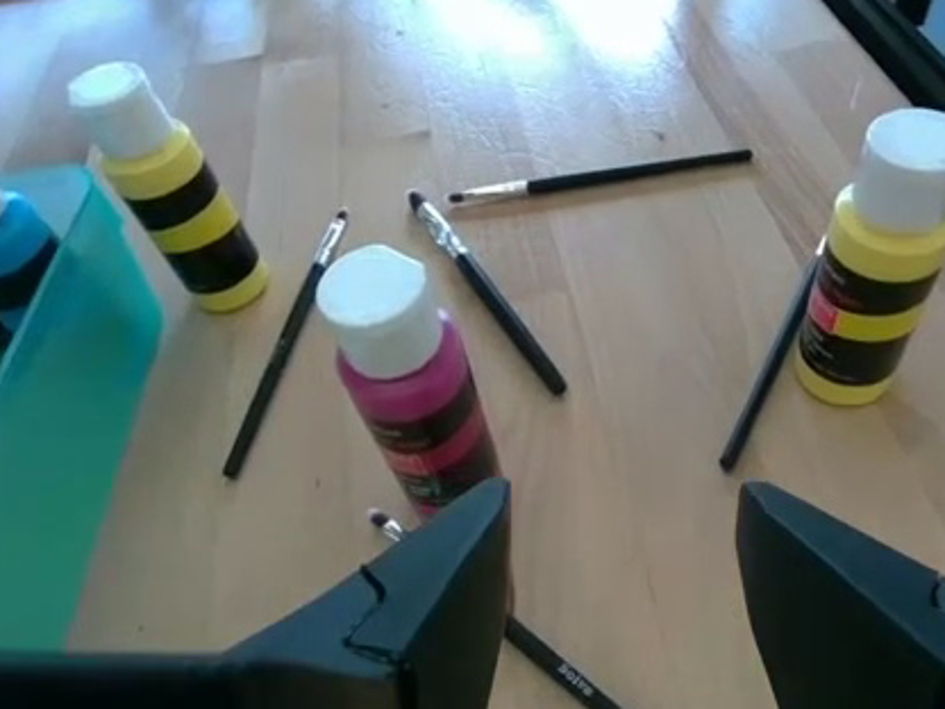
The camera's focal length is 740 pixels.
1. Suppose a haze effect is added that grows stronger toward the bottom of the picture; which of the yellow bottle located at <898, 219> or the pink bottle located at <403, 366> looks hazier?
[a] the yellow bottle
[b] the pink bottle
b
2. If this photo were turned upside down, would the yellow bottle located at <898, 219> show up to the right or left of the pink bottle located at <403, 366>?
[a] right
[b] left
b
3. If the yellow bottle located at <898, 219> were turned to face away from the pink bottle located at <403, 366>, which way would it face in the image, left or right?
[a] left
[b] right
b
